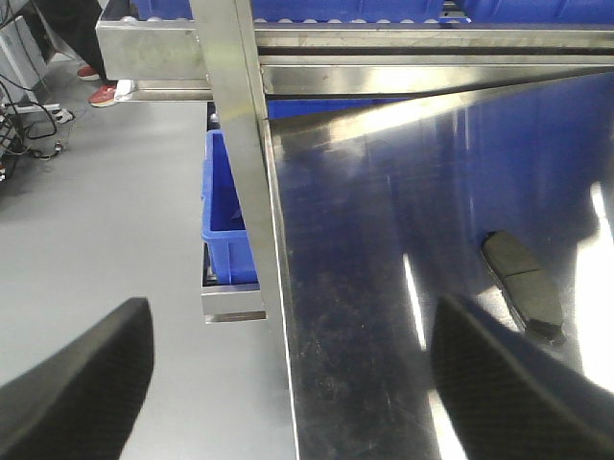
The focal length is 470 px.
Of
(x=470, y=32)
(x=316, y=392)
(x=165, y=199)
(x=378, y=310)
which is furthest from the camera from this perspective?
(x=165, y=199)

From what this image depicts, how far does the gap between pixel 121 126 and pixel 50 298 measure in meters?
0.864

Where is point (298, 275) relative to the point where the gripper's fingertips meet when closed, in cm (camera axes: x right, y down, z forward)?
(0.2, 3.0, 30.3)

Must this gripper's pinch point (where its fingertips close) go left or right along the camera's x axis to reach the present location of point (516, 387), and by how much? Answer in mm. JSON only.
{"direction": "right", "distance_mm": 36}

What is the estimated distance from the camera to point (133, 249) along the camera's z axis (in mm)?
1539

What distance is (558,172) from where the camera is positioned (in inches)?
19.70

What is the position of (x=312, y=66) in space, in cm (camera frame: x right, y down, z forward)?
(2.1, -17.8, 59.1)

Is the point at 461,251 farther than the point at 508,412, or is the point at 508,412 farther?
the point at 461,251

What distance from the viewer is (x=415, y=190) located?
1.641 ft

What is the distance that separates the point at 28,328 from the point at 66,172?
2.297ft

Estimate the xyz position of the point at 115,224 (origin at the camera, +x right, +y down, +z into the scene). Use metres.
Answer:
(-0.620, 0.054, 1.633)

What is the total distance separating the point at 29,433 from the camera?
64 mm

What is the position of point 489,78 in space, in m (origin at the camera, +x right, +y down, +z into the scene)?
(0.258, -0.175, 0.634)

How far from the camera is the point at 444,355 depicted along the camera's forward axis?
105mm

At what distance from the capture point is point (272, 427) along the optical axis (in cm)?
110.9

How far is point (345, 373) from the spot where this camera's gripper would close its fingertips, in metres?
0.252

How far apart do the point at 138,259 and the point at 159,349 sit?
1.151ft

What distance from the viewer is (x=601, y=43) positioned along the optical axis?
0.668 m

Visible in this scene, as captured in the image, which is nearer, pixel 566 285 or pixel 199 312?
pixel 566 285

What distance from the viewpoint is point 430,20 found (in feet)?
2.313

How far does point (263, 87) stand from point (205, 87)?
0.089 meters

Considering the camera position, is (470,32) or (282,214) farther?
(470,32)

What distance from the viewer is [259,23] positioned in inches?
24.47

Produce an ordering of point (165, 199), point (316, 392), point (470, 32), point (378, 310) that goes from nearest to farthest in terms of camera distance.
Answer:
point (316, 392) → point (378, 310) → point (470, 32) → point (165, 199)

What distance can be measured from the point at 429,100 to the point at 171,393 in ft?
3.159

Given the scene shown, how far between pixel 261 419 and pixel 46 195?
1211mm

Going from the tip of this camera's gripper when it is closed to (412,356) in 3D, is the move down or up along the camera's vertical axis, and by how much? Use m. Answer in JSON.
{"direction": "down", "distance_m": 0.082}
